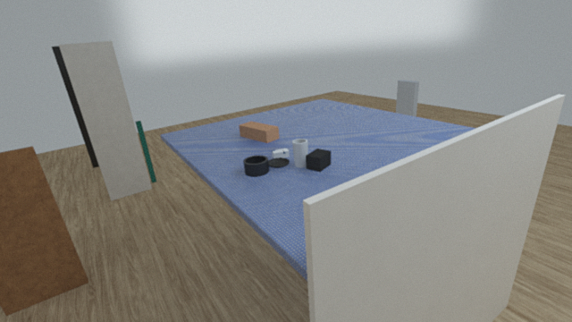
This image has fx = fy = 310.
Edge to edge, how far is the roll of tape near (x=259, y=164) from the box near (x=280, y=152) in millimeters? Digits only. 76
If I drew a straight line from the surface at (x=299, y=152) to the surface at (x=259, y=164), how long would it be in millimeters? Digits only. 153
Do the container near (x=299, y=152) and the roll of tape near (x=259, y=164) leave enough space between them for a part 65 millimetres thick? Yep.
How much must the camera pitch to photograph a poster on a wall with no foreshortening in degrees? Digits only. 23
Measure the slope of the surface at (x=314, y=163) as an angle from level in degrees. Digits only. 90
